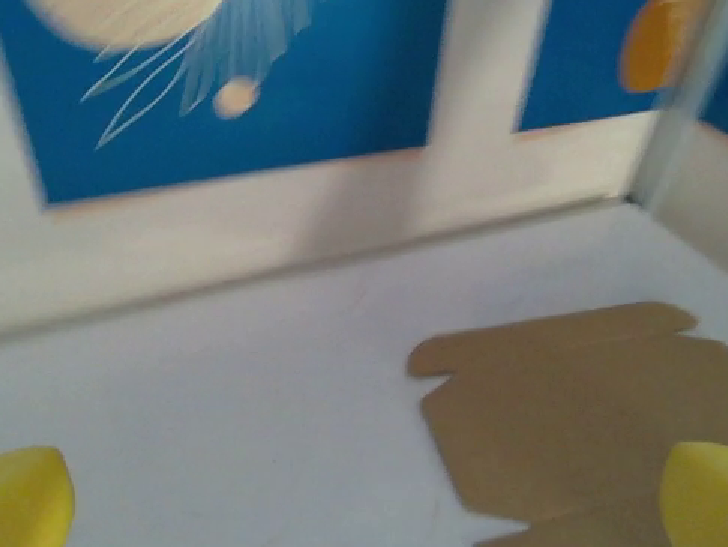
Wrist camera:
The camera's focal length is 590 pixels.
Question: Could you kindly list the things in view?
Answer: I can see a flat brown cardboard piece, a white surface, pale walls with blue printed panels, a grey corner strip and two yellow gripper tips.

Question: Measure how far the paper box at column 595, row 406 and point column 580, row 239 are from each other. [mm]
Answer: ~290 millimeters.

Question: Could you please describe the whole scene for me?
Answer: A flat, brown piece that looks like unfolded cardboard lies on a white surface, partly cut off by the right side of the view. Behind it are pale walls with blue printed panels, meeting at a corner with a grey upright strip. Two yellow gripper tips show at the lower left and lower right edges.

Question: Which sits closer to the camera, point column 152, row 15 or point column 300, row 331, in this frame?
Answer: Point column 152, row 15.

Question: distance from camera to point column 183, row 296 (mm)?
Answer: ~659 millimeters.

Question: Can you see whether point column 580, row 239 or the paper box at column 595, row 406 is farther from the camera?
Answer: Point column 580, row 239.

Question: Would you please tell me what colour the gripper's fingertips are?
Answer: They are yellow.

